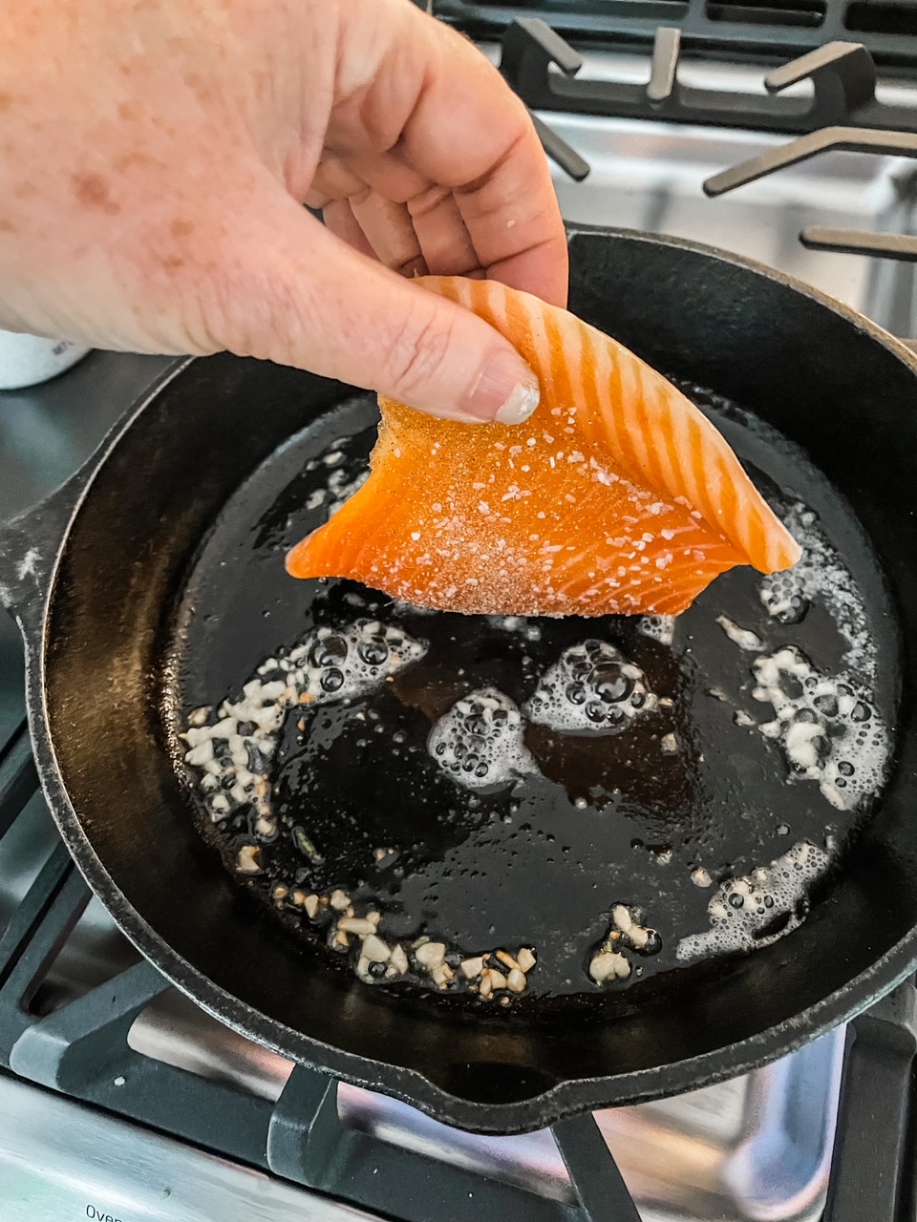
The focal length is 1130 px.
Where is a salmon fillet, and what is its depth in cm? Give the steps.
Position in the image: (551, 489)
Opposite edges: (291, 551), (750, 481)
Size in pixels = √((750 − 291)² + (551 − 481)²) = 464 px
Physical size ≈ 12.0 cm
Distance = focal length × physical size / size in pixels = 1130 × 12.0 / 464 = 29.2 cm
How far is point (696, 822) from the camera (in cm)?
29.3
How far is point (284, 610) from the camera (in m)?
0.33
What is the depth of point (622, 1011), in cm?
27.3
